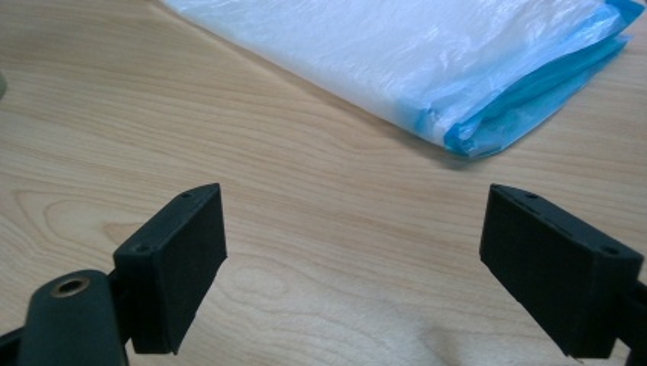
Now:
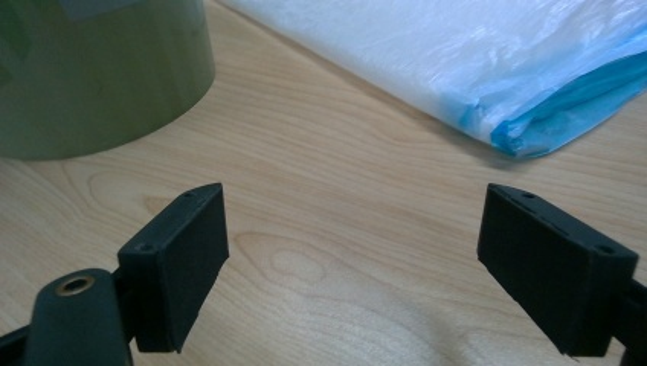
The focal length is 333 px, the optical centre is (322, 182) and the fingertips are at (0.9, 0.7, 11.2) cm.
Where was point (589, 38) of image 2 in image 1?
[533, 37]
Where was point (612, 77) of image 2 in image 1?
[556, 73]
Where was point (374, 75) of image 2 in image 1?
[333, 84]
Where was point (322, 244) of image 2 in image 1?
[285, 258]
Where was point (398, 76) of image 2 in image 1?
[354, 85]
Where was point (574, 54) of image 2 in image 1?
[520, 53]
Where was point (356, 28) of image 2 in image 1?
[314, 36]
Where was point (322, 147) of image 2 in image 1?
[284, 159]
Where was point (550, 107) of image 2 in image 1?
[499, 106]
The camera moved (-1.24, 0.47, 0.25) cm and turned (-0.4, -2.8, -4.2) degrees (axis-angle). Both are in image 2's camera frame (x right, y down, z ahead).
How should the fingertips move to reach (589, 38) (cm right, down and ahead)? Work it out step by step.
Match in image 1: (533, 37)
Lens distortion: small
Without the rotation = (533, 37) rotated by (0.4, 2.8, 4.2) degrees = (568, 46)
Disparity in x = 568 − 589 = -21 px
Pixels from centre = 568 − 322 = 246 px
Depth = (focal length × move right − pixels from centre × move ahead) ÷ disparity = (333 × (-1.24) − 246 × 0.25) ÷ (-21) = (-412.92 − 61.5) ÷ (-21) = -474.42 ÷ (-21) = 22.6 cm
Right of the camera ≈ 18.3 cm
Down from the camera ≈ -9.9 cm
Offset = (right, down, depth) − fingertips = (18.3, -9.9, 22.6) − (0.9, 0.7, 11.2) = (17.4, -10.6, 11.4) cm
If I closed now, would that point be between the fingertips? no
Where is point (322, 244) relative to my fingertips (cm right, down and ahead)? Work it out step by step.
Match in image 1: (285, 258)
Lens distortion: small
Without the rotation = (285, 258) rotated by (0.4, 2.8, 4.2) degrees = (296, 253)
Disparity in x = 296 − 322 = -26 px
Pixels from centre = 296 − 322 = -26 px
Depth = (focal length × move right − pixels from centre × move ahead) ÷ disparity = (333 × (-1.24) − (-26) × 0.25) ÷ (-26) = (-412.92 − (-6.5)) ÷ (-26) = -406.42 ÷ (-26) = 15.6 cm
Right of the camera = (x − centre x) × depth ÷ focal length = (322 − 322) × 15.6 ÷ 333 = 0.0 cm
Down from the camera = (y − centre y) × depth ÷ focal length = (244 − 182) × 15.6 ÷ 333 = 2.9 cm
Offset = (right, down, depth) − fingertips = (0.0, 2.9, 15.6) − (0.9, 0.7, 11.2) = (-0.9, 2.2, 4.4) cm
If I closed now, would that point be between the fingertips? no
